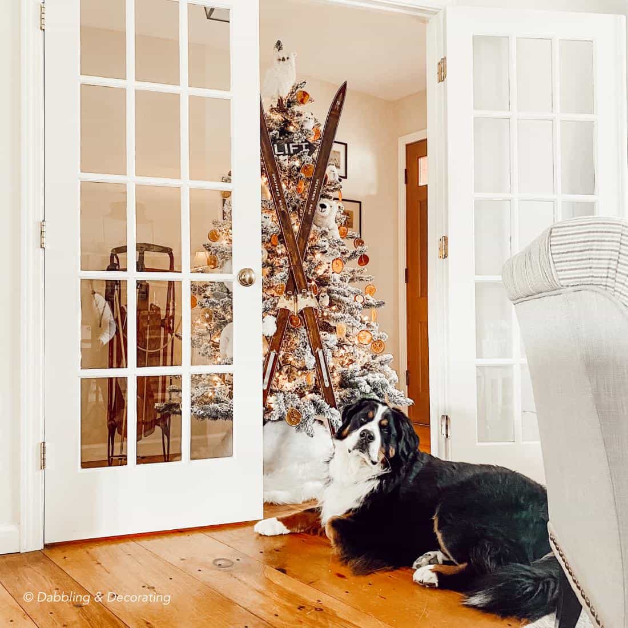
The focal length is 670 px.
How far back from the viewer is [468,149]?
293 centimetres

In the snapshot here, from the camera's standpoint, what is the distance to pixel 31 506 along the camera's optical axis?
2328 millimetres

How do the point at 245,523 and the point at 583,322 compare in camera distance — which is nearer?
the point at 583,322

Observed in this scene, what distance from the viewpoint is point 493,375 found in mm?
2969

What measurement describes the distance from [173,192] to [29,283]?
2.05 ft

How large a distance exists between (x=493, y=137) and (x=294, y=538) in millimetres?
1914

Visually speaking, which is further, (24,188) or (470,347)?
(470,347)

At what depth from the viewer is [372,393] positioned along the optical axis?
367 centimetres

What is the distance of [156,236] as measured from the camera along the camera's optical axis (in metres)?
2.56

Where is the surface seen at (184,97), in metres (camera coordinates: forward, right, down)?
(2.58, -0.50, -0.83)

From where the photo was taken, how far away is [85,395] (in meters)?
2.43

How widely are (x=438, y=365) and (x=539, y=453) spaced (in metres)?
0.59

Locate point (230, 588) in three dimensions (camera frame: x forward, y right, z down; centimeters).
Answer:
(195, -24, 80)

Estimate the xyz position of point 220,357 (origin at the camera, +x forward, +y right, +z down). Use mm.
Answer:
(2643, -371, 170)

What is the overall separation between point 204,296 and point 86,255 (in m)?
0.46

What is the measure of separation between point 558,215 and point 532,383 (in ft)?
6.40

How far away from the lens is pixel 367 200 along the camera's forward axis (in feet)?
18.8

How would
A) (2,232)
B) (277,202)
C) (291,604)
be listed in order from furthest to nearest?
1. (277,202)
2. (2,232)
3. (291,604)

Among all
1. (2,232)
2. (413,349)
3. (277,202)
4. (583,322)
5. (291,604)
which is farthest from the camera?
(413,349)

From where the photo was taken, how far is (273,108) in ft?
11.9

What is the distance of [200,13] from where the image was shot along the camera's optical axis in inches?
103

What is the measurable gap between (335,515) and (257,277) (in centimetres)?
96

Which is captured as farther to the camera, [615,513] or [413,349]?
[413,349]
